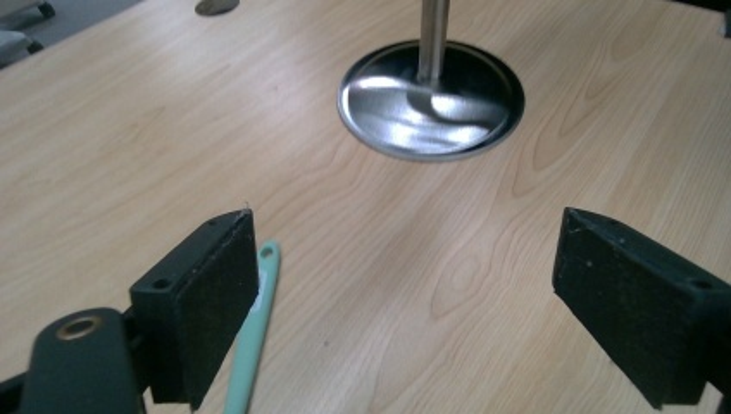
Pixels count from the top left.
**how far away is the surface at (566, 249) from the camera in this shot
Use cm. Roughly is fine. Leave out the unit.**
9

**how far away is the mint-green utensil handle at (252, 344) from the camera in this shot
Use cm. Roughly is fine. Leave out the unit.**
19

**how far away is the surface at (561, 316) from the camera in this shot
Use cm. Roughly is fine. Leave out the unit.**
19

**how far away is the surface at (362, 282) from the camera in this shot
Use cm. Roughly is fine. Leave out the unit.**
21

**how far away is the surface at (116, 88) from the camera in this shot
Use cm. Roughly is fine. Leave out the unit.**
33

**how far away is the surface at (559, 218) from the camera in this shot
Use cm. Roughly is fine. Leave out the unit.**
23

